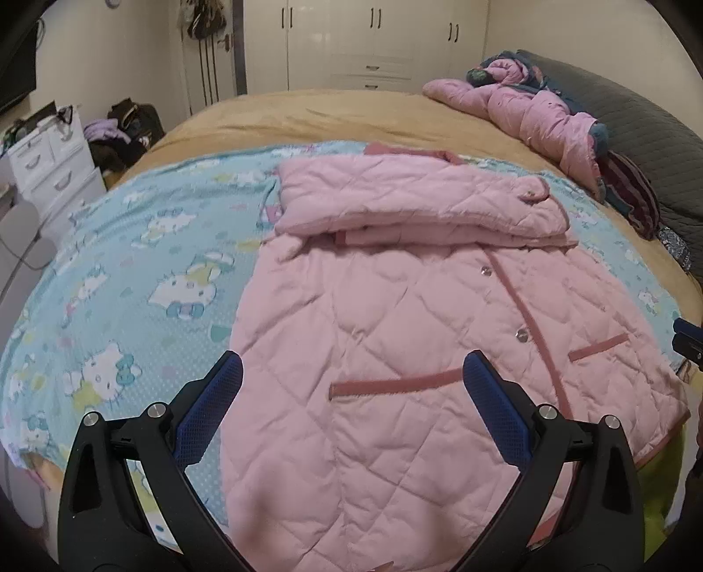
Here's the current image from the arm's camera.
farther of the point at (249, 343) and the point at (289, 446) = the point at (249, 343)
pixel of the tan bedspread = (308, 115)
